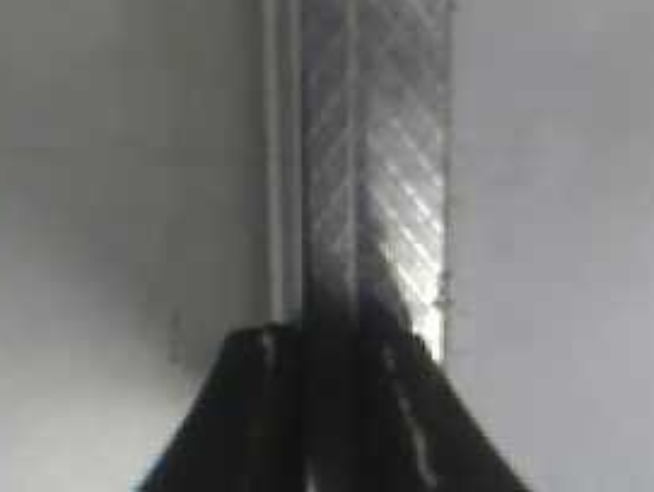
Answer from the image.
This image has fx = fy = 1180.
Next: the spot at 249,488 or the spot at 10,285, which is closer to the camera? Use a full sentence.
For the spot at 249,488 versus the spot at 10,285, closer to the camera is the spot at 249,488.
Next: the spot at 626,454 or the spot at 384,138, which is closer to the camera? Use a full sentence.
For the spot at 626,454 versus the spot at 384,138, closer to the camera is the spot at 384,138.
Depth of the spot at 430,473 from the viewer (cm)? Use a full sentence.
The distance between the lens and the spot at 430,473 is 9.1 centimetres.
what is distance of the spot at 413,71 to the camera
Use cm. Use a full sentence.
In camera coordinates, the spot at 413,71 has a depth of 10.5 centimetres.
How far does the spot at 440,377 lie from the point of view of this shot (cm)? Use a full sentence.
The camera sees the spot at 440,377 at a depth of 10.8 centimetres.
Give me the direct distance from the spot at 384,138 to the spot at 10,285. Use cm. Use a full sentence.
Taking depth into account, the spot at 384,138 and the spot at 10,285 are 3.9 centimetres apart.
